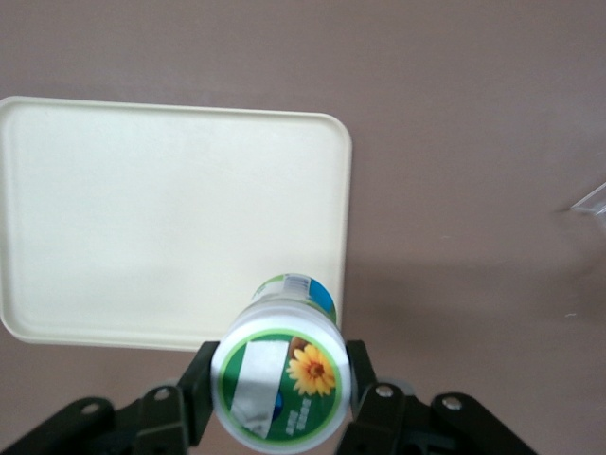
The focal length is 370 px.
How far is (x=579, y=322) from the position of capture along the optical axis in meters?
0.422

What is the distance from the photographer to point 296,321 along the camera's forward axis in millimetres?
136

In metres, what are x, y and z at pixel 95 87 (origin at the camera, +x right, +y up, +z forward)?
(-0.229, 0.152, 0.390)

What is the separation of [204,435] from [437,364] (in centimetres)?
29.5

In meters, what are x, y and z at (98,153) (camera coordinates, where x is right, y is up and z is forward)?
(-0.230, 0.082, 0.398)

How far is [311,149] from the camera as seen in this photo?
0.396 metres

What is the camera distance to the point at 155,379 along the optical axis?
1.424 feet

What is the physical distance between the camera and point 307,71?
38.7 centimetres

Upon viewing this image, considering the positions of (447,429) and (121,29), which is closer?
(447,429)

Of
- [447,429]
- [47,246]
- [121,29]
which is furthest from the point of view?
[47,246]

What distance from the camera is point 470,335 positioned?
1.396 ft

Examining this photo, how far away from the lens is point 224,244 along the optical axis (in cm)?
41.0

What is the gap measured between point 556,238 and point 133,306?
490mm

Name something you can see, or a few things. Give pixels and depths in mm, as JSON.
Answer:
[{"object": "green gum", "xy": [282, 375], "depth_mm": 135}, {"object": "cream tray", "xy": [143, 228], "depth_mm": 409}]

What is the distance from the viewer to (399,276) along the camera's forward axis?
417 mm

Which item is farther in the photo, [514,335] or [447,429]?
[514,335]

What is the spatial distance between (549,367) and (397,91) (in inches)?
14.52

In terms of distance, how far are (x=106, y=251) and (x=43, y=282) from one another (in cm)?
8.6
